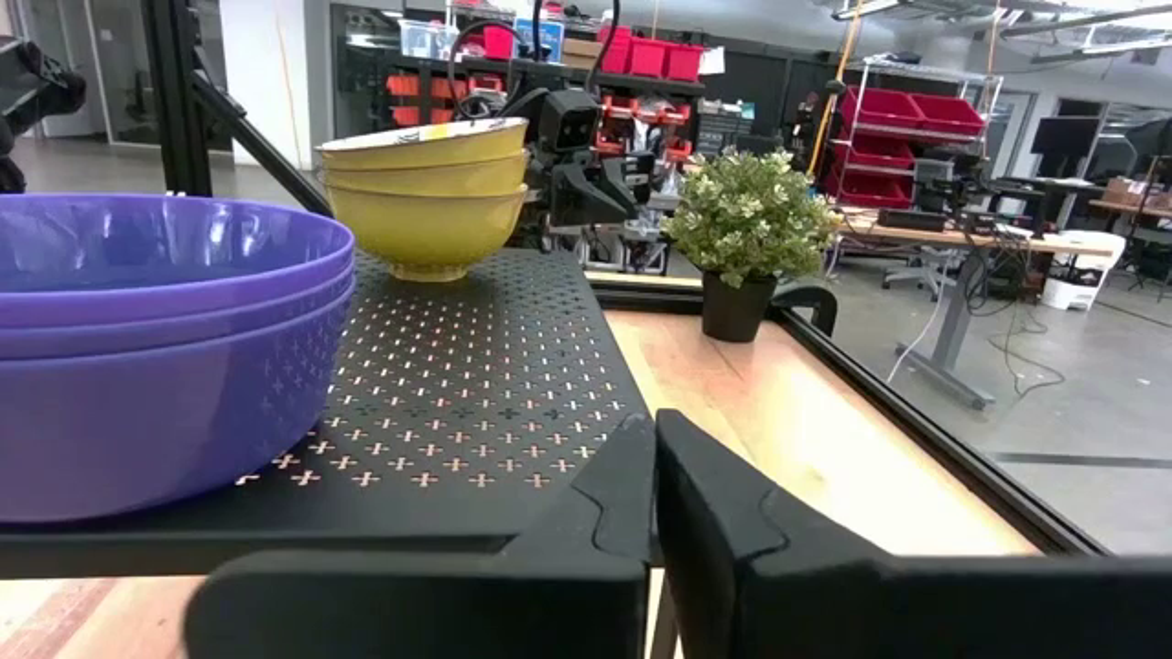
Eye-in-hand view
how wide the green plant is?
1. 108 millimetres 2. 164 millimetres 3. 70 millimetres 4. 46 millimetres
2
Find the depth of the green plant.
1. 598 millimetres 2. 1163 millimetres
1
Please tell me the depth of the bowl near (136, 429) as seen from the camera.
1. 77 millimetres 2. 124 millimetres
2
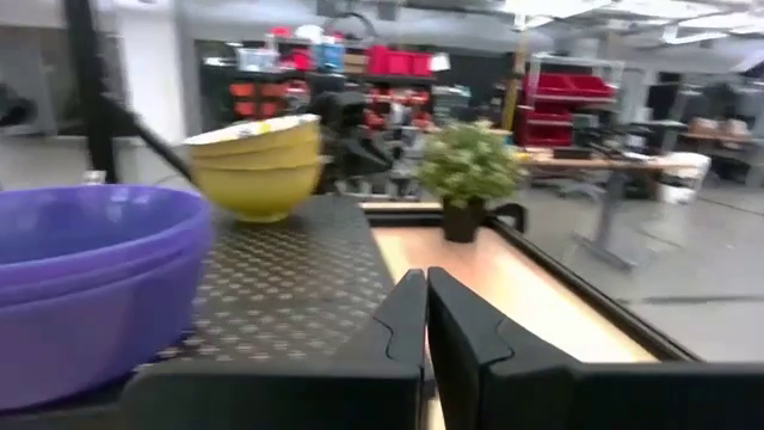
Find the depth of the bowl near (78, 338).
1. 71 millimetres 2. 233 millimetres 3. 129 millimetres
3
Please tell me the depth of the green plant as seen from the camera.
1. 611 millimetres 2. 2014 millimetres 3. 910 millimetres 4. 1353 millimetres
1
